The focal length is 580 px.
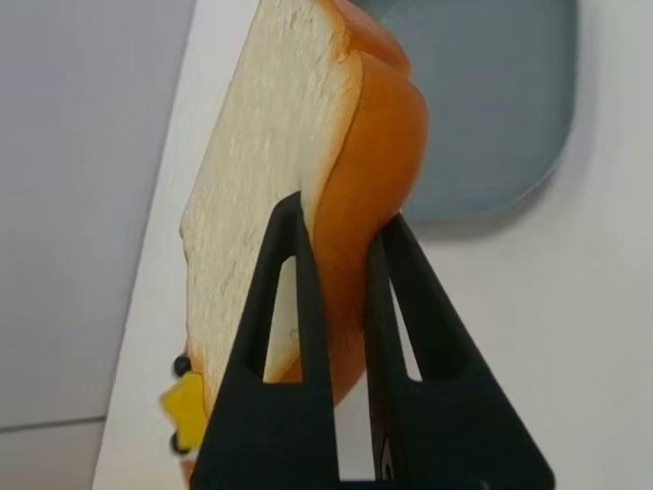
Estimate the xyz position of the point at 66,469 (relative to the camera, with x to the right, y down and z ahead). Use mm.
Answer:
(-185, 159, 399)

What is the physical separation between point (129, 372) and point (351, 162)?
1.165 feet

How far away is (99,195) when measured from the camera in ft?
1.247

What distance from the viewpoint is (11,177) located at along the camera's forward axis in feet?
1.072

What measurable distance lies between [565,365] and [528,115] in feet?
0.360

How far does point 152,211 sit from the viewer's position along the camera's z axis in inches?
16.34

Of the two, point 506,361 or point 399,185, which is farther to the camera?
point 506,361

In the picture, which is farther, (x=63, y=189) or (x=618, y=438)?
(x=63, y=189)

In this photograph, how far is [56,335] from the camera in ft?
1.225

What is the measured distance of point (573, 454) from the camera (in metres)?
0.239

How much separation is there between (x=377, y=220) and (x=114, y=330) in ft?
1.156

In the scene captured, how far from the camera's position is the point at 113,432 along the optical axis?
1.343ft

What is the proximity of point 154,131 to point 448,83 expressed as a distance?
8.73 inches

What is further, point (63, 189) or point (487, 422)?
point (63, 189)

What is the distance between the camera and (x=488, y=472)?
7.0 centimetres

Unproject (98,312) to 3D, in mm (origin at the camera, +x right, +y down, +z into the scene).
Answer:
(-161, 48, 397)

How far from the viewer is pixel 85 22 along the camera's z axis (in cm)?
34.8
